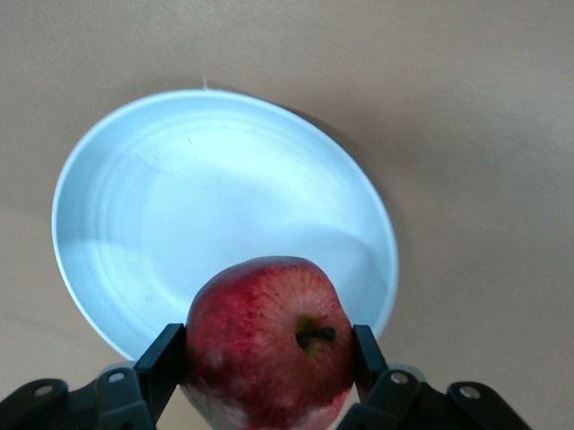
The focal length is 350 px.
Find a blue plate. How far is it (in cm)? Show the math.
Pixel: (194, 183)
Opposite edges: (53, 235), (381, 202)
Apparent size = sqrt((381 - 53)^2 + (235 - 202)^2) = 330 px
Real size: about 18.5 cm
Distance from the camera = focal length * real size / apparent size = 350 * 18.5 / 330 = 19.6 cm
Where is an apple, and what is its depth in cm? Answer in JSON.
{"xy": [267, 356], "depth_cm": 11.7}
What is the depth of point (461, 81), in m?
0.169
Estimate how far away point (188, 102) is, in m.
0.171
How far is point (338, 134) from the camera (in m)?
0.186
